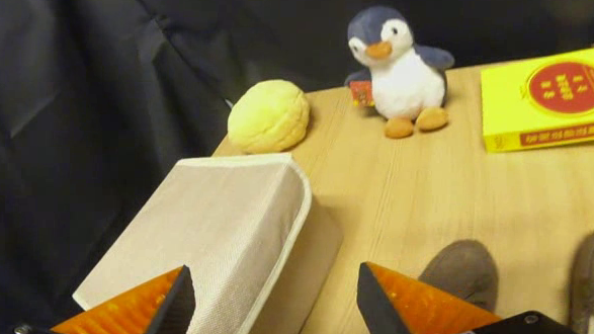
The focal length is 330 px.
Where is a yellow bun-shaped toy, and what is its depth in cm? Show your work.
Pixel: (269, 115)
Opposite edges: (229, 116), (310, 116)
Apparent size = 310 - 229 = 81 px
Real size ~ 15.2 cm
Distance = focal length * real size / apparent size = 330 * 15.2 / 81 = 61.9 cm
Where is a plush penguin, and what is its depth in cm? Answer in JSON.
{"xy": [401, 72], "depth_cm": 47.8}
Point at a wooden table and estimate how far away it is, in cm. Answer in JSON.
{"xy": [426, 183], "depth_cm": 42.6}
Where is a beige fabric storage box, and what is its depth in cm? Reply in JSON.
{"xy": [214, 254], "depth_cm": 27.5}
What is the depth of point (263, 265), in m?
0.27
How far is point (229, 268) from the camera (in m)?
0.25
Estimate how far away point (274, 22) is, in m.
0.83
